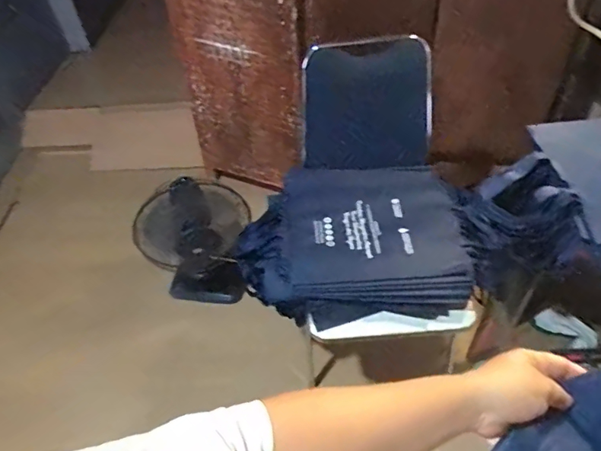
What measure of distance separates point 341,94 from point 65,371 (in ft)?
4.707

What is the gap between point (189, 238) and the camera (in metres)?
1.491

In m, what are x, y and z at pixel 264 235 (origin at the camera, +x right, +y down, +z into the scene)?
(-0.091, 0.024, 1.190)

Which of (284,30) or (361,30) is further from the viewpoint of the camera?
(361,30)

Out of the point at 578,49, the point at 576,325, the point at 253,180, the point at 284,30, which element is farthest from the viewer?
the point at 253,180

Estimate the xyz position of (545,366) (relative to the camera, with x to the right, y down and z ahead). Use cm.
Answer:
(22.7, 13.0, 43.6)

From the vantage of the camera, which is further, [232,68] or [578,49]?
[232,68]

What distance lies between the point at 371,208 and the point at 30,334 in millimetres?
1406

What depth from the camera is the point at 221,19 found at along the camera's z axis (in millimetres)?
1606

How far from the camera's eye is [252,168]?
2.054 metres

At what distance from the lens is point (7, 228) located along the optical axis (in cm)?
194.8

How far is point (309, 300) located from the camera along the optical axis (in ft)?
3.678

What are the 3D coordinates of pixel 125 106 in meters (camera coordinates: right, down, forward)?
(-0.861, -0.585, 2.311)

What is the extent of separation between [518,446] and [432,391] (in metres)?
0.090

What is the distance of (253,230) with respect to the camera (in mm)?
1218

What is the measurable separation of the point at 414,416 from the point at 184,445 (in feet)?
0.611

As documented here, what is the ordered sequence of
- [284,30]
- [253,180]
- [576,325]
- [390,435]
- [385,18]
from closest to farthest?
[390,435] → [576,325] → [284,30] → [385,18] → [253,180]

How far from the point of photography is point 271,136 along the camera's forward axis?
5.869 feet

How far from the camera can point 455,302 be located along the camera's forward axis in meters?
1.086

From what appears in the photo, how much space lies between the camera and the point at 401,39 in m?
1.184

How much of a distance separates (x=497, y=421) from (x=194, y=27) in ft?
5.141

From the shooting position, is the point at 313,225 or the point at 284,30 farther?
the point at 284,30

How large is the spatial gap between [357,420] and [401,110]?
3.523 feet
